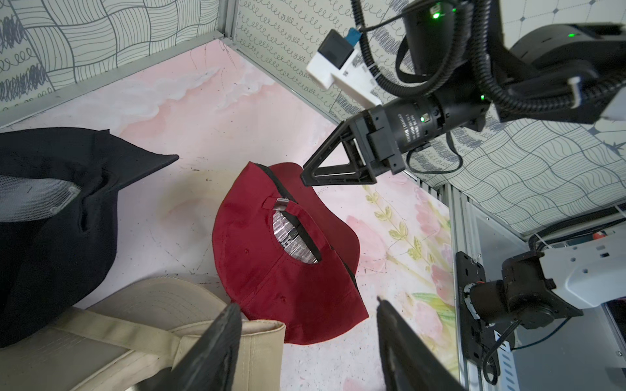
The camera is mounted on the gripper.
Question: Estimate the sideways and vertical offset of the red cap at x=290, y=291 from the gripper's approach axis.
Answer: left by 0.9 inches / down by 5.6 inches

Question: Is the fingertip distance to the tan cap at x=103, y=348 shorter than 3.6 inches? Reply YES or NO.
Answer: NO

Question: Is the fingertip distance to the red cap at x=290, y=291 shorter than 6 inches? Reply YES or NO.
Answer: NO

